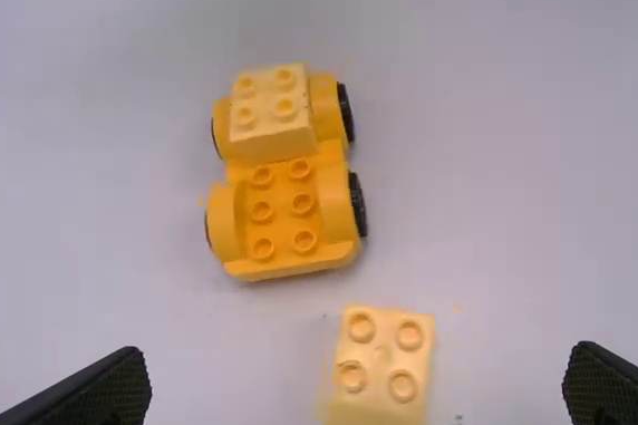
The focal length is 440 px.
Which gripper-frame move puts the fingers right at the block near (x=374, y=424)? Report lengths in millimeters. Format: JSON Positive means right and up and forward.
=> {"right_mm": 5, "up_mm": -48, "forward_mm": 23}
